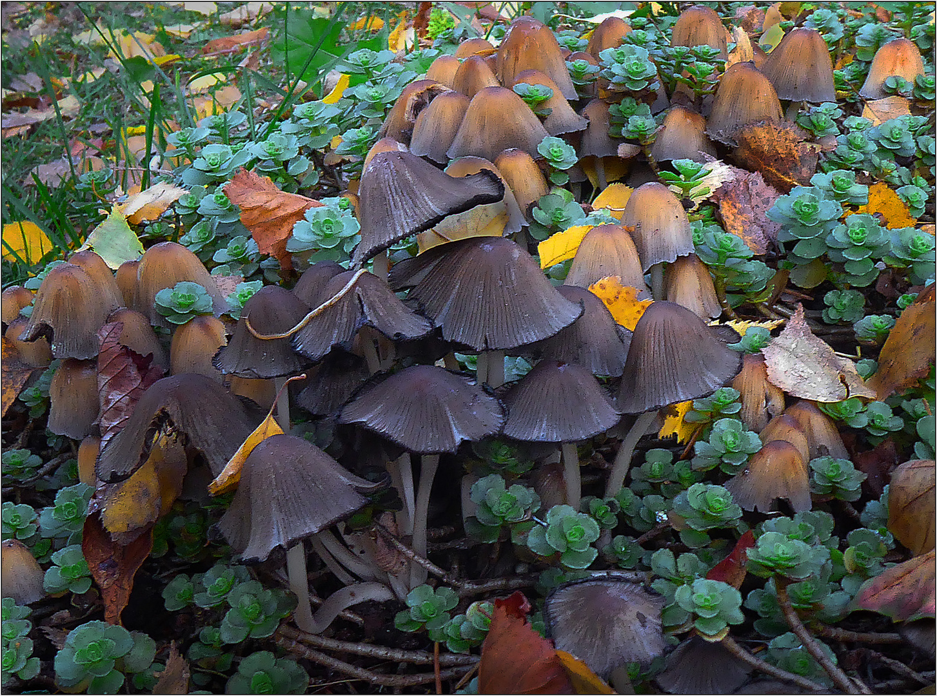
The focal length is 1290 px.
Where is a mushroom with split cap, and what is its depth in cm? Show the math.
Pixel: (424, 429)
Opposite edges: (411, 586), (430, 365)
Size in the image = √((430 − 411)² + (586 − 365)²) = 222 px
Actual size ≈ 7.4 cm
Depth = focal length × actual size / size in the image = 1290 × 7.4 / 222 = 43.0 cm
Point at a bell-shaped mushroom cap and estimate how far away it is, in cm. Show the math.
Pixel: (485, 293)
Opposite edges: (393, 267), (573, 319)
Size in the image = √((573 − 393)² + (319 − 267)²) = 187 px
Actual size ≈ 6.5 cm
Depth = focal length × actual size / size in the image = 1290 × 6.5 / 187 = 44.8 cm
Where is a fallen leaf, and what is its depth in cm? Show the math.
Pixel: (810, 365)
Opposite edges: (772, 340), (873, 398)
Size in the image = √((873 − 772)² + (398 − 340)²) = 116 px
Actual size ≈ 4.7 cm
Depth = focal length × actual size / size in the image = 1290 × 4.7 / 116 = 52.3 cm
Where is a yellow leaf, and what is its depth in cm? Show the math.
Pixel: (242, 455)
Opposite edges: (212, 493), (275, 406)
Size in the image = √((275 − 212)² + (493 − 406)²) = 107 px
Actual size ≈ 3.8 cm
Depth = focal length × actual size / size in the image = 1290 × 3.8 / 107 = 45.8 cm
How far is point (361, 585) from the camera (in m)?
0.48
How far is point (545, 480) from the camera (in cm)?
47.9
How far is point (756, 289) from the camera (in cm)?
56.2
